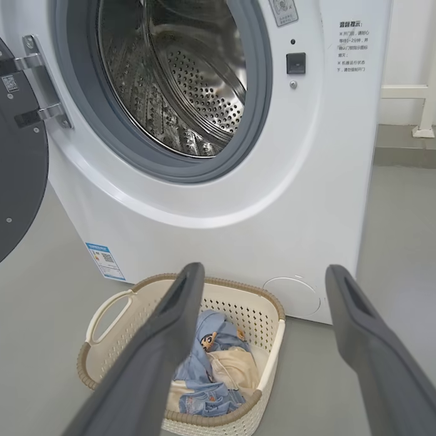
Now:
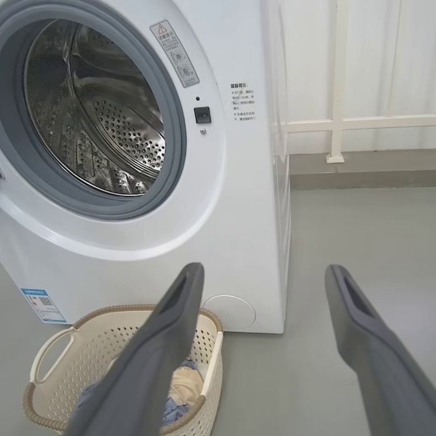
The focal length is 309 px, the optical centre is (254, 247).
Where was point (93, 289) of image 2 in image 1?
[153, 253]
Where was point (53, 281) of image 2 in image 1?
[116, 239]
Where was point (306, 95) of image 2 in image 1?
[399, 55]
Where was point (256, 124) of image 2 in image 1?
[365, 77]
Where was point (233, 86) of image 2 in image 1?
[342, 25]
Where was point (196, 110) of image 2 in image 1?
[289, 57]
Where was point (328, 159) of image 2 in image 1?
[414, 132]
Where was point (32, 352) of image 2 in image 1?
[92, 305]
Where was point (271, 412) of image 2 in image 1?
[326, 413]
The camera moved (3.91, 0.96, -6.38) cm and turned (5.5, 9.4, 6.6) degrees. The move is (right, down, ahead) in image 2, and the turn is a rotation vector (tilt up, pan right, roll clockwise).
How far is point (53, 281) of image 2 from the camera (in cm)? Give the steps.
Match in image 1: (116, 239)
Lens distortion: small
With the camera's turn undone = (116, 239) rotated by (-5.5, -9.4, -6.6) degrees = (51, 290)
Shift in y = 290 - 281 = 9 px, too small to triangulate
Depth ≈ 64.6 cm
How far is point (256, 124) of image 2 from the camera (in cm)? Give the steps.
Match in image 1: (365, 77)
Lens distortion: small
With the camera's turn undone = (365, 77) rotated by (-5.5, -9.4, -6.6) degrees = (290, 112)
Shift in x = 290 - 256 = 34 px
Pixels from centre = 290 - 254 = 36 px
Depth = (focal length · move right - pixels from centre · move ahead) / shift = (309 · 3.91 - 36 · (-6.38)) / 34 = (1208.19 - (-229.68)) / 34 = 1437.87 / 34 = 42.3 cm
